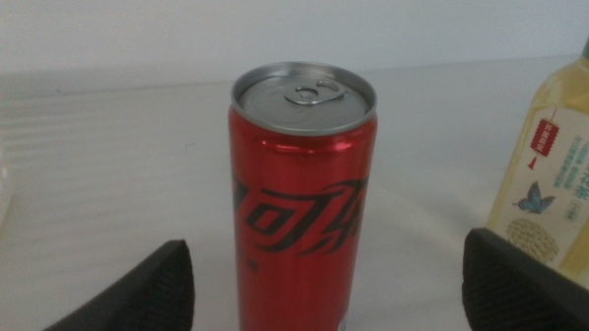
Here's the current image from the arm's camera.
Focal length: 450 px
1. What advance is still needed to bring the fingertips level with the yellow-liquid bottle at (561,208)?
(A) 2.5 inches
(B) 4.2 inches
(B) 4.2 inches
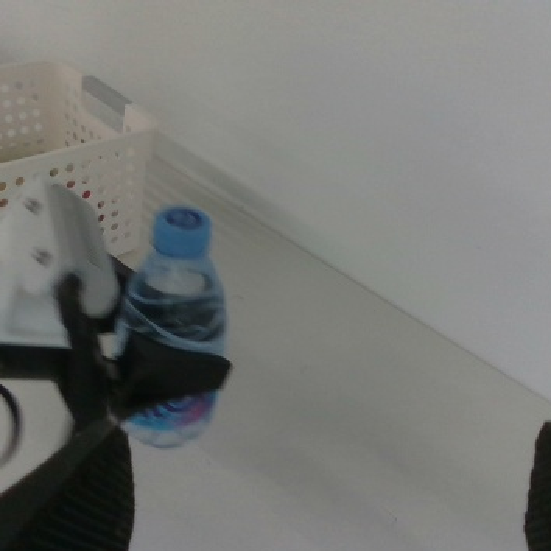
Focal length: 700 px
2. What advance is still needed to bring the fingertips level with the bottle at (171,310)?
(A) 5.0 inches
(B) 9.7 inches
(B) 9.7 inches
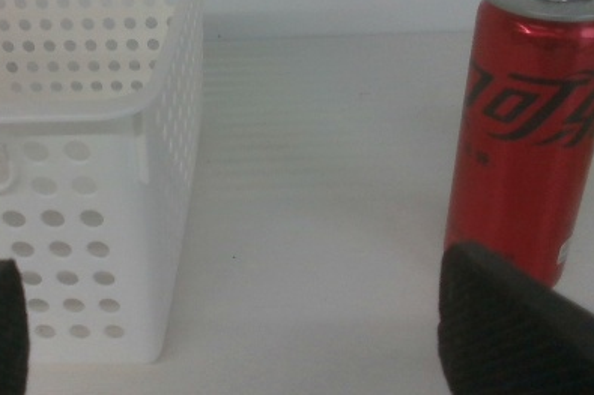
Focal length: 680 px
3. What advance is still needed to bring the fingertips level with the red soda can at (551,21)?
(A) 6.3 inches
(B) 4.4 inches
(A) 6.3 inches
